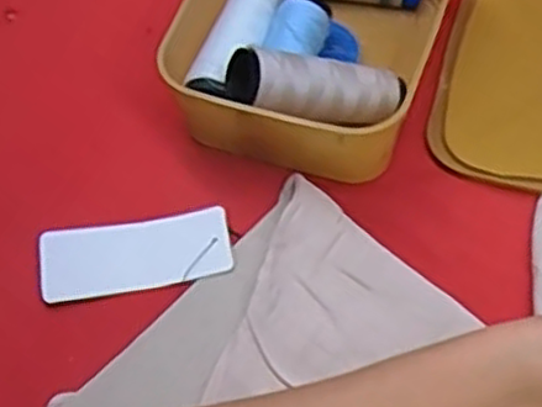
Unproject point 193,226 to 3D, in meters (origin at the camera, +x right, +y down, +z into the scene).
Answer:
(-0.050, 0.015, 0.530)

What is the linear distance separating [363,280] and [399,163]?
0.088 m

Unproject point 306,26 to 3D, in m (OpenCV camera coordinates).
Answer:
(0.024, -0.119, 0.569)

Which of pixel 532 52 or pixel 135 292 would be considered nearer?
pixel 135 292

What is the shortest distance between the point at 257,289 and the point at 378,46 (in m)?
0.214

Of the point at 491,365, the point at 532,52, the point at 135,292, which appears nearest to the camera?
the point at 491,365

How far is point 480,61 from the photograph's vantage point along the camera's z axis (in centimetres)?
59.6

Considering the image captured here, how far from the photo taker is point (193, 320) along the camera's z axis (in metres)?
0.502

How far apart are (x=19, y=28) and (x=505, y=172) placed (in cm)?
36.9

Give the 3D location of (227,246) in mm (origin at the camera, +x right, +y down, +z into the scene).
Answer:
(-28, 27, 528)

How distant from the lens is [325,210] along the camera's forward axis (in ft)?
1.723

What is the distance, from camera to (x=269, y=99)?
0.503 m

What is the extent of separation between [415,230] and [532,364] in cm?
24.5

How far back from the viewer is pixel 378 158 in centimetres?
52.8

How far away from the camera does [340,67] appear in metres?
0.534

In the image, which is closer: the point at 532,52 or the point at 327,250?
the point at 327,250

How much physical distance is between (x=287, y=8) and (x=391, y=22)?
0.273ft

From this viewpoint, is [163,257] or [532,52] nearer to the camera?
[163,257]

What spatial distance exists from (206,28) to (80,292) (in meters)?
0.205

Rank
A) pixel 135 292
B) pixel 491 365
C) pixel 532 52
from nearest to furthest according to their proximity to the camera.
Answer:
pixel 491 365 < pixel 135 292 < pixel 532 52

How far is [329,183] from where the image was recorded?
552mm

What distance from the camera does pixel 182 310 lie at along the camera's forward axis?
508 millimetres

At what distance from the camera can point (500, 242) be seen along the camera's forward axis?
52.8cm
